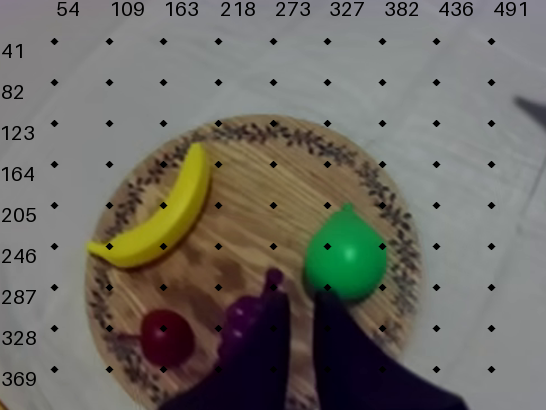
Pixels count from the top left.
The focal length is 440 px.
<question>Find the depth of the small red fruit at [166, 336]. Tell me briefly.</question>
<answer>I'd estimate 35.0 cm.</answer>
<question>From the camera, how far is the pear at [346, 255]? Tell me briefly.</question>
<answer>33.9 cm.</answer>
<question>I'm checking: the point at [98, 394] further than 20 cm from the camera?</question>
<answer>Yes</answer>
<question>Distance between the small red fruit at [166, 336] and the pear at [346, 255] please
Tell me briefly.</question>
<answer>They're about 16.5 cm apart.</answer>
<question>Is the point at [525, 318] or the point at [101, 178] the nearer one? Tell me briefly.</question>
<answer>That's the point at [525, 318].</answer>
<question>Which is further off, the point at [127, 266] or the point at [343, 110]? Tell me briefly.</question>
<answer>The point at [343, 110], by depth.</answer>
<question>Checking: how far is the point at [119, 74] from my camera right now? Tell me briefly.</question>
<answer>Somewhere near 54.5 cm.</answer>
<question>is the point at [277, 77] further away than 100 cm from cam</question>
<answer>No</answer>
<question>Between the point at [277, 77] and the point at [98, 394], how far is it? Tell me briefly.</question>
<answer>It's about 40.6 cm.</answer>
